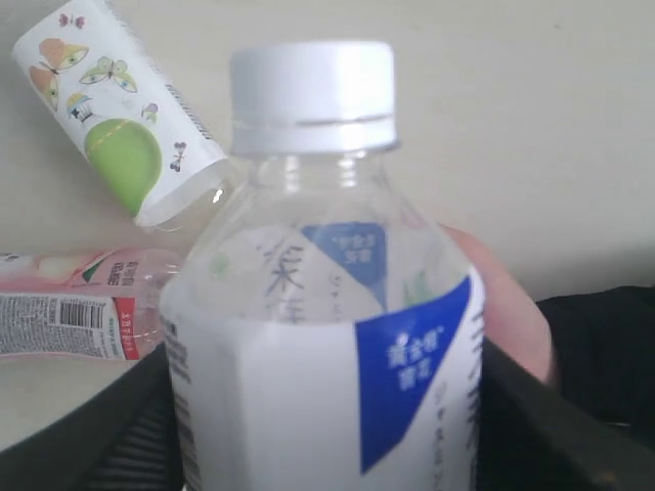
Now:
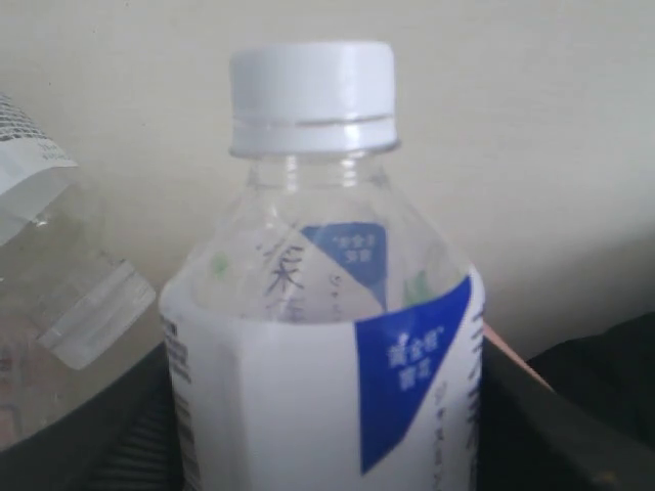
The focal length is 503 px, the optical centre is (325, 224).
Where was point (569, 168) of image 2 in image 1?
[567, 198]
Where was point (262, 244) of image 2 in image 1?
moved
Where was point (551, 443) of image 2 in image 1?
on the gripper
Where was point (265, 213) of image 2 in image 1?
moved
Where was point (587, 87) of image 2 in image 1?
[582, 142]
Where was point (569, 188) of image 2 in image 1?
[567, 213]
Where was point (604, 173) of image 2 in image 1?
[594, 204]
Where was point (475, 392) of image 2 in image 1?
on the gripper
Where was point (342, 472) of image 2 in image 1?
moved
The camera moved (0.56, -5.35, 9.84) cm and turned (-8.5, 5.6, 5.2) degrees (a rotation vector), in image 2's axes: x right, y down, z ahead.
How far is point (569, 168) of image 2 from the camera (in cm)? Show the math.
In image 1: (567, 198)
Lens distortion: small
Without the rotation = (567, 198) rotated by (8.5, -5.6, -5.2) degrees = (507, 105)
Parallax in y = 105 - 168 = -63 px
Pixels from centre = 105 - 224 = -119 px
Depth = (focal length * move down - pixels from centre * move ahead) / parallax = (503 * (-5.35) - (-119) * 9.84) / (-63) = (-2691.05 - (-1170.96)) / (-63) = -1520.09 / (-63) = 24.1 cm
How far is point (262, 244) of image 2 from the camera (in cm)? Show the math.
In image 1: it moved, so can't triangulate
Depth by eye ≈ 8.6 cm
